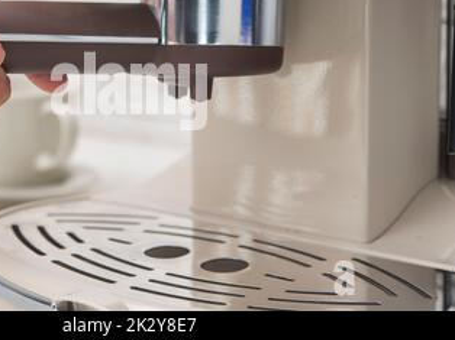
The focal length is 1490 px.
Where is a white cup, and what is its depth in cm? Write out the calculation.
Location: (26, 141)
Endpoints: (9, 185), (45, 94)
Size in the image = sqrt((45 - 9)^2 + (185 - 94)^2) = 98 px
Physical size: about 7.2 cm
Depth = focal length * physical size / size in the image = 1490 * 7.2 / 98 = 109.5 cm
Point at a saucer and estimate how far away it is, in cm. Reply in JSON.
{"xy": [34, 190], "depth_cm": 109.2}
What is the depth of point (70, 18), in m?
0.783
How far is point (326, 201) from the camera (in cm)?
84.7
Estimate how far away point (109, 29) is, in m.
0.783
